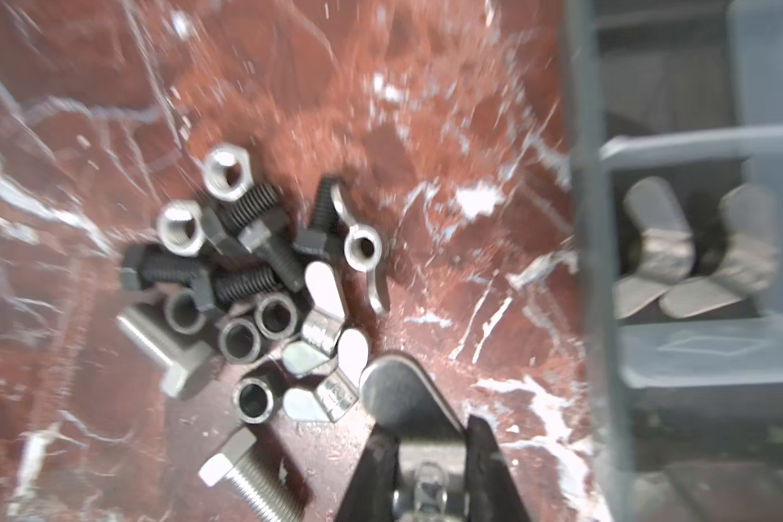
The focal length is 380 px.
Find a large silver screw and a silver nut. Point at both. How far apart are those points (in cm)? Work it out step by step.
Large silver screw: pixel (233, 465), depth ≈ 16.9 cm
Silver nut: pixel (225, 168), depth ≈ 18.7 cm
Offset in the image plane ≈ 12.6 cm
Depth offset = 18.7 - 16.9 = 1.8 cm
Straight-line distance = √(offset in the image plane² + depth offset²) = √(12.6² + 1.8²) = 12.7 cm
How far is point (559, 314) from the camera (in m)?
0.172
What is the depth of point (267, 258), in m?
0.175
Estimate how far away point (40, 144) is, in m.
0.207
